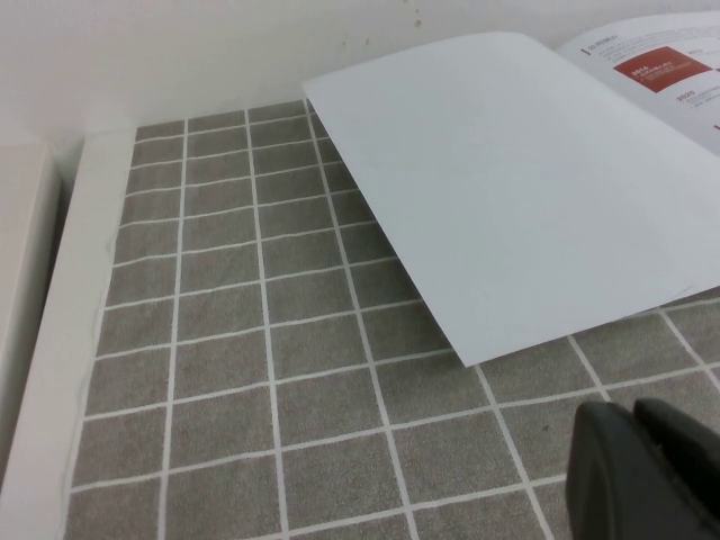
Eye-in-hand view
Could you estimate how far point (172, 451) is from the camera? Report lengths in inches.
11.8 inches
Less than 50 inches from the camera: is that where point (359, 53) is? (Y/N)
Y
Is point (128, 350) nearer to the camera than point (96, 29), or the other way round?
Point (128, 350)
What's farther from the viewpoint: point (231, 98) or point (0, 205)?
Point (231, 98)
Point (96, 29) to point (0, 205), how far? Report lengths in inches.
5.9 inches
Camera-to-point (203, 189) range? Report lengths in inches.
18.3 inches
